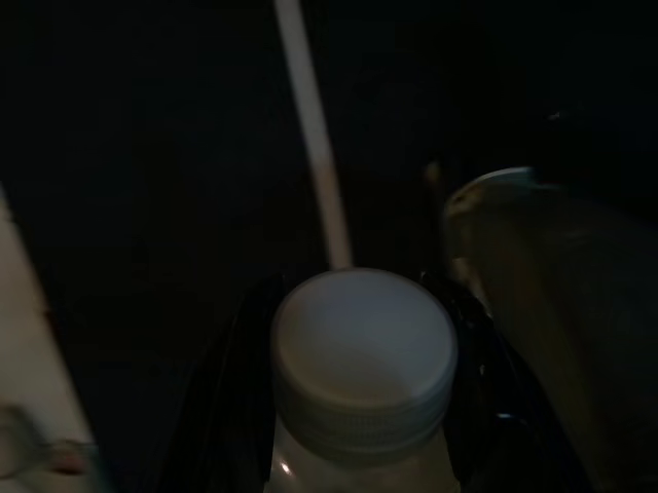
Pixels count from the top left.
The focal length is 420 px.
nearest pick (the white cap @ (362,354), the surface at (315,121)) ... The white cap @ (362,354)
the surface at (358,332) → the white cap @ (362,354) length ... 4 millimetres
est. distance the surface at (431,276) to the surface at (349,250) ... 501 millimetres
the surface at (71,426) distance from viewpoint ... 764 millimetres
